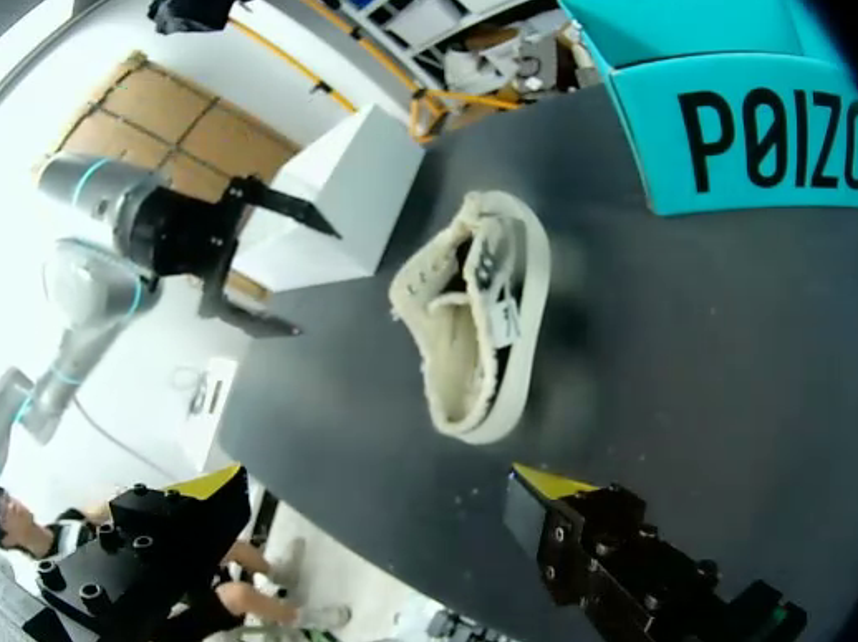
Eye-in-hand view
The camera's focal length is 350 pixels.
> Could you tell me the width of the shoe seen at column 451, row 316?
135mm
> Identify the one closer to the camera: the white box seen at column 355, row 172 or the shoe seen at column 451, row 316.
the shoe
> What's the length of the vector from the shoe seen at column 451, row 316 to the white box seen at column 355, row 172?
319mm
